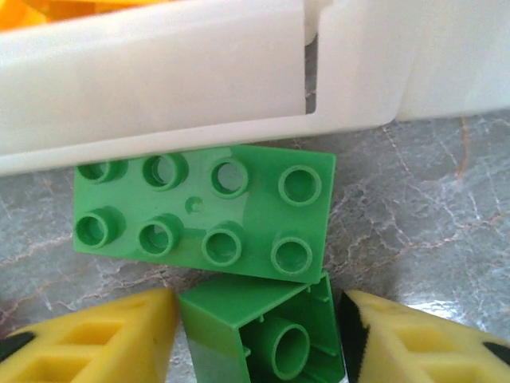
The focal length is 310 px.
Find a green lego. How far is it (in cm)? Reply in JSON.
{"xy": [243, 211], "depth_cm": 7.4}
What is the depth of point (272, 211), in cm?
7.3
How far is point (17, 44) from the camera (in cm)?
4.7
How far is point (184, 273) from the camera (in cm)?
9.8
